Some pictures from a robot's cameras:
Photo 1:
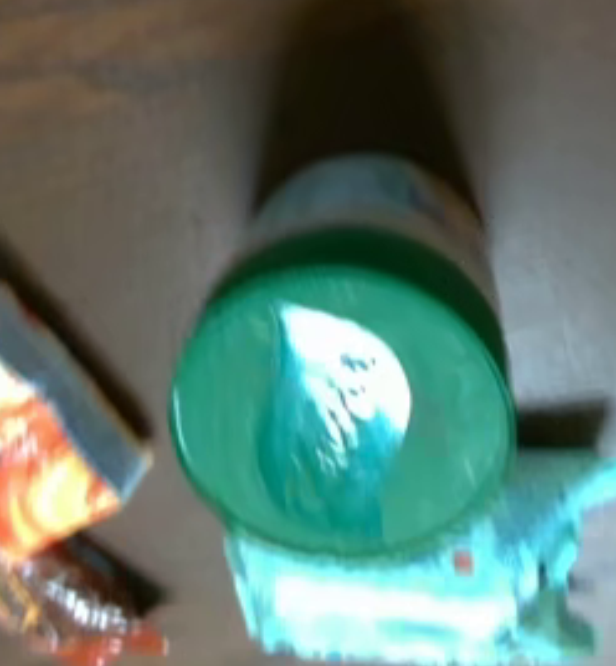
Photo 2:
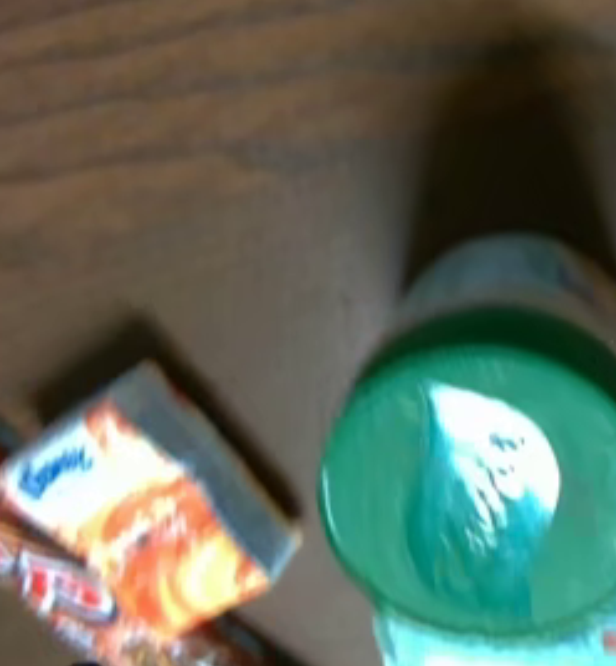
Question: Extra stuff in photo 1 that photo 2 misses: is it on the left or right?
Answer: Right

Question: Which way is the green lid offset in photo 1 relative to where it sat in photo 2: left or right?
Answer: Left

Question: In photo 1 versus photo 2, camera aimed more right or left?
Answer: Right

